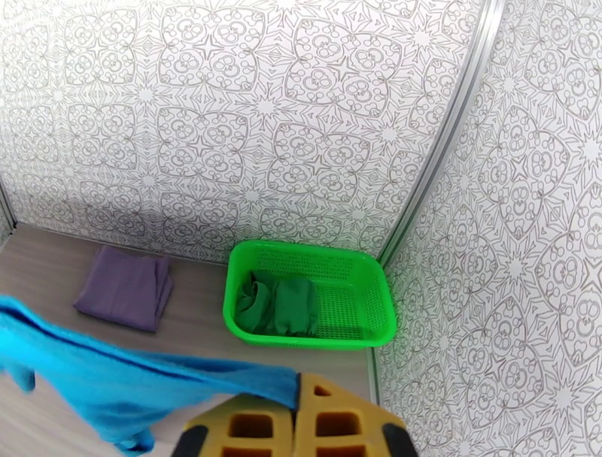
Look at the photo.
Could you work out the distance between point (348,85) and point (414,23) (centimeters)? Tell me briefly.
~17.3 cm
Looking at this photo, what's the depth of point (348,85) (centimeters)? Tell me briefly.
Around 51.6 cm.
the depth at point (85,135) (centimeters)? Tell me briefly.
Close to 56.5 cm.
In this photo, does point (316,349) lie less than 140 cm from the point the shot was taken from?
Yes.
What's the distance to point (366,192) from the camera position (centimeters)? Tell me briefly.
Estimated at 67.8 cm.
distance point (235,137) and point (411,201)
Answer in centimeters. Tell me briefly.
Somewhere around 39.6 cm.
